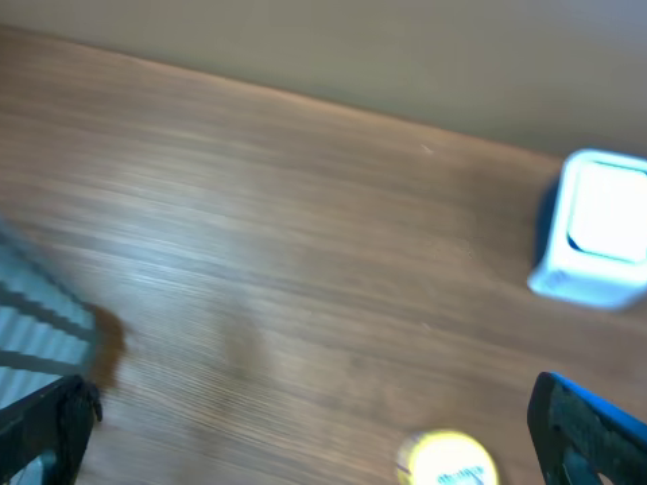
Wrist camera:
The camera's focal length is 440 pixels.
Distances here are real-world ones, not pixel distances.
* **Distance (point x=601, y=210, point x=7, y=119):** 26.3 inches
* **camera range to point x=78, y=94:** 21.4 inches
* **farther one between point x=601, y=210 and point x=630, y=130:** Point x=630, y=130
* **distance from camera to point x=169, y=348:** 16.5 inches
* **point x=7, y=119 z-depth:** 20.8 inches
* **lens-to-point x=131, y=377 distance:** 16.1 inches
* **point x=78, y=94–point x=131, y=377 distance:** 14.5 inches
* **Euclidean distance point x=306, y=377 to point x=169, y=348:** 5.4 inches
